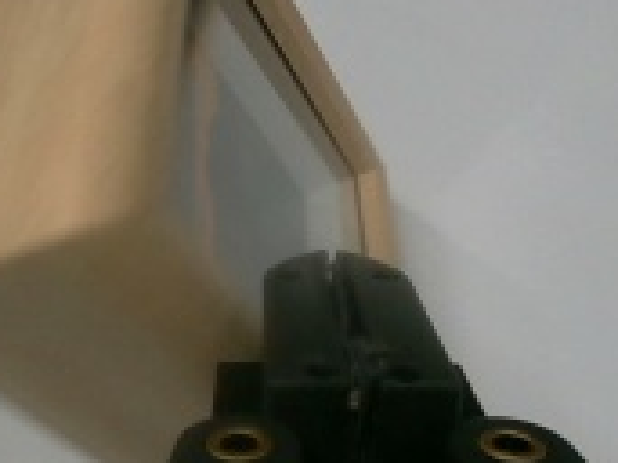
[INFO] closer one (point [319, 323], point [377, 124]): point [319, 323]
[INFO] depth reading for point [287, 330]: 9cm
[INFO] Euclidean distance point [319, 323] to point [377, 124]: 19cm
